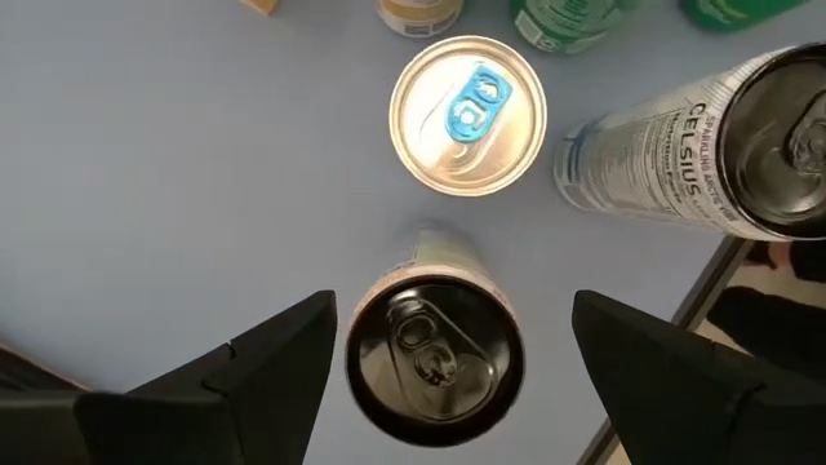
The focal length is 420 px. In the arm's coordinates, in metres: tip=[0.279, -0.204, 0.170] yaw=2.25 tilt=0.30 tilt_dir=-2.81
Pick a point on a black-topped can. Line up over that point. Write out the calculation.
Black-topped can: at (435, 355)
Going straight down, the gripper lands at: (444, 294)
Offset right in the picture ≈ -0.002 m
Offset up in the picture ≈ -0.019 m
Picture right, in the arm's axes = (cos(yaw), sin(yaw)) = (cos(2.25), sin(2.25)) = (-0.628, 0.778)
Picture up, in the arm's axes = (-sin(yaw), cos(yaw)) = (-0.778, -0.628)
Move = offset right × picture right + offset up × picture up = -0.002 × (-0.628, 0.778) + (-0.019) × (-0.778, -0.628) = (0.016, 0.010) m
Goal = tip + move = (0.279, -0.204) + (0.016, 0.010) = (0.295, -0.194) m
Length of the move = √(0.016² + 0.010²) = 0.019 m
Lined up to begin with (within 0.02 m)? 0.019 < 0.02, so yes
